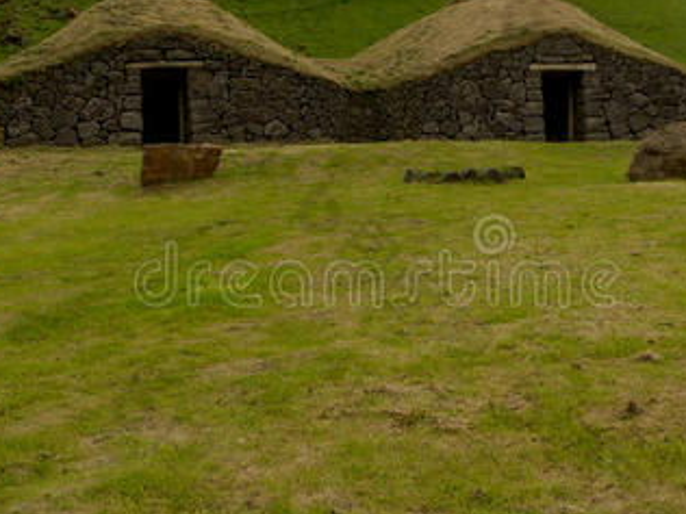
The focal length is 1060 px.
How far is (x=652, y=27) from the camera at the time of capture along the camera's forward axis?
170ft

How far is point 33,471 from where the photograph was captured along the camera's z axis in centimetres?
917

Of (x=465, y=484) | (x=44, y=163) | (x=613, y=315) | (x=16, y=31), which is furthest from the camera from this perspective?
(x=16, y=31)

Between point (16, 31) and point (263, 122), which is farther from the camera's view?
point (16, 31)

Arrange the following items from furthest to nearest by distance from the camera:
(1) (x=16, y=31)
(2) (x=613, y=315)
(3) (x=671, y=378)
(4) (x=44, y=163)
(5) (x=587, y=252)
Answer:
(1) (x=16, y=31) > (4) (x=44, y=163) > (5) (x=587, y=252) > (2) (x=613, y=315) > (3) (x=671, y=378)

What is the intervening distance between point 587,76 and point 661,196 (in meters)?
12.9

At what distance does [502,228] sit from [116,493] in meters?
9.20

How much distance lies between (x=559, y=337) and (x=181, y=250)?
23.2 feet

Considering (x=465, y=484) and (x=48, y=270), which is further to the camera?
(x=48, y=270)

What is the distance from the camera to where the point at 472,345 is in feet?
37.6

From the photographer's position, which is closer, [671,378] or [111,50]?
[671,378]

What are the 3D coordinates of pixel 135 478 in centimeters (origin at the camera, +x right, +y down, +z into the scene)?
(-171, 183, 883)

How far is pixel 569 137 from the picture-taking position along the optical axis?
103ft

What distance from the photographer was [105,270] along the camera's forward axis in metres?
15.7

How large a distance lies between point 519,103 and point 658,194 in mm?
12123

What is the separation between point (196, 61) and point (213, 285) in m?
16.8

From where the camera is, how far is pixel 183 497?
854 centimetres

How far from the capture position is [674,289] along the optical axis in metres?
12.8

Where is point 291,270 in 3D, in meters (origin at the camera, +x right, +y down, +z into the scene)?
(-0.71, 0.18, 14.86)

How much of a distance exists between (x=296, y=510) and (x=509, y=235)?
28.3ft

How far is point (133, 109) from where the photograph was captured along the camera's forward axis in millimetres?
29679

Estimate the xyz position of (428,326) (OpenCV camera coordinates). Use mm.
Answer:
(998, 806, 12240)

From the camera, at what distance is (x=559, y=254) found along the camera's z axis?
48.0ft
